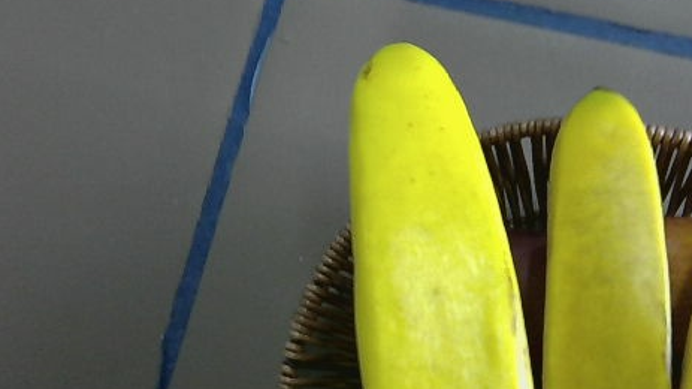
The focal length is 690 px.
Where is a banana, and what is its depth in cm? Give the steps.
Location: (438, 313)
Edge pixels: (354, 312), (517, 290)
Span in pixels = √((517 − 354)² + (312 − 290)²) = 164 px
True span ≈ 3.4 cm
Depth = focal length × true span / span in pixels = 690 × 3.4 / 164 = 14.3 cm
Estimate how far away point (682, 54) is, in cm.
31.9
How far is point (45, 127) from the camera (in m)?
0.352
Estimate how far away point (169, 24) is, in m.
0.351
